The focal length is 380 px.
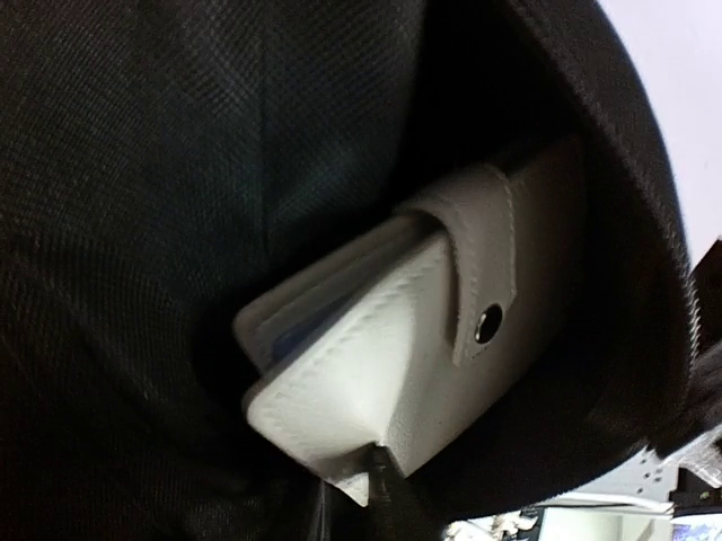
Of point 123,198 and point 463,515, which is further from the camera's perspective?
point 463,515

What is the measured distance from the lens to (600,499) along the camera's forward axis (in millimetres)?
308

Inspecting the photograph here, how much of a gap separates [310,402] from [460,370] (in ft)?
0.12

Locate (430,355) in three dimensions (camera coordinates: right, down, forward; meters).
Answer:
(0.017, 0.020, 0.079)

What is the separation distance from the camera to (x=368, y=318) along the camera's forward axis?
0.219 feet

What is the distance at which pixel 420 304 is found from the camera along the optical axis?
72 millimetres

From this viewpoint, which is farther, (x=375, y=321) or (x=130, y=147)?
(x=375, y=321)

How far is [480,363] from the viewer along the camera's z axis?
0.291 feet

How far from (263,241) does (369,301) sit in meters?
0.02

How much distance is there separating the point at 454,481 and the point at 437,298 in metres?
0.06

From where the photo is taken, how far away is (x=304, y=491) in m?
0.07

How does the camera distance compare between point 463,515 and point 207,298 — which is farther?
point 463,515

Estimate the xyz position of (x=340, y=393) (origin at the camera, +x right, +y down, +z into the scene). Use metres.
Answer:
(-0.002, 0.025, 0.070)

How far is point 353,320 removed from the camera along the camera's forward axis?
2.57 inches

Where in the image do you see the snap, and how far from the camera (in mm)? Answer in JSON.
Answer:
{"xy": [486, 325], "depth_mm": 84}

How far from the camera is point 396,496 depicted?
0.06m

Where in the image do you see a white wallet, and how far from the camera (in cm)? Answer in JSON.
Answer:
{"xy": [395, 372], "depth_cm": 7.5}

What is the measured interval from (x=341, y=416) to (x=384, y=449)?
17 mm

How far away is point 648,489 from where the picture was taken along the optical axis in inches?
11.08
